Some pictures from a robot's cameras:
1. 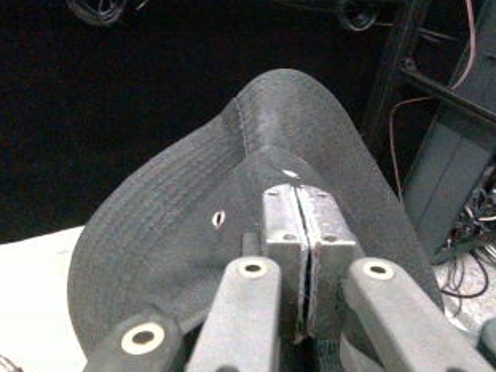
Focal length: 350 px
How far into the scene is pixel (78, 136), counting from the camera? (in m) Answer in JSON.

{"value_m": 1.097}

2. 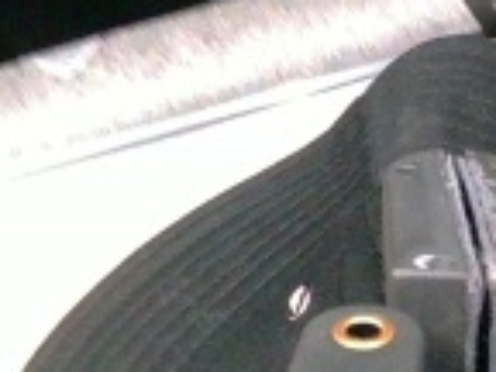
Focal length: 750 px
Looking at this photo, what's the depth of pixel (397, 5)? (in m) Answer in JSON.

{"value_m": 1.382}

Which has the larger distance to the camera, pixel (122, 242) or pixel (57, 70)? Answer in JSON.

{"value": "pixel (57, 70)"}

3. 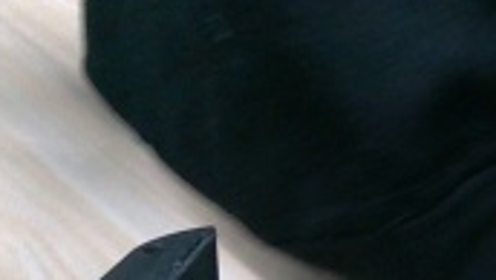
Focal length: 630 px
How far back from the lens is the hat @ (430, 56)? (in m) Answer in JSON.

{"value_m": 0.123}

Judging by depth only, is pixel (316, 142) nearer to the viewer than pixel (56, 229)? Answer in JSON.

{"value": true}

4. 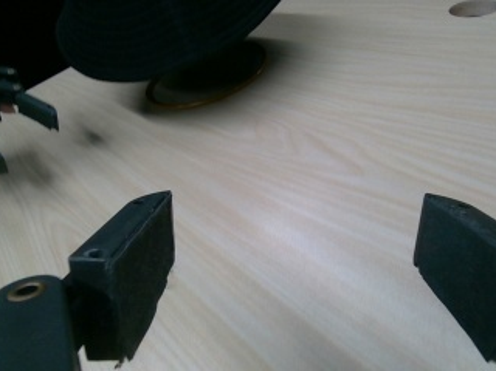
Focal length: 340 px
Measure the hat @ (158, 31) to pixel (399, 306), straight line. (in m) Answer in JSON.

{"value_m": 0.268}

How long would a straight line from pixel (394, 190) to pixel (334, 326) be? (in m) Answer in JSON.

{"value_m": 0.097}

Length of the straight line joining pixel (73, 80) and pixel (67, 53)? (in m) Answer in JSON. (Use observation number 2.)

{"value_m": 0.058}

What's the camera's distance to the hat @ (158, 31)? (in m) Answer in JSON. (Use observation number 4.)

{"value_m": 0.283}

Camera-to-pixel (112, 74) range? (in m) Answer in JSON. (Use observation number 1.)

{"value_m": 1.026}

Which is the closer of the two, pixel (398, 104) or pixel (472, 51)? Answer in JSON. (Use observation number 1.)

{"value": "pixel (472, 51)"}

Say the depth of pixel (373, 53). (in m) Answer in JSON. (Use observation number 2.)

{"value_m": 1.334}

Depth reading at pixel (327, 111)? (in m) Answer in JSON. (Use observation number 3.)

{"value_m": 0.138}

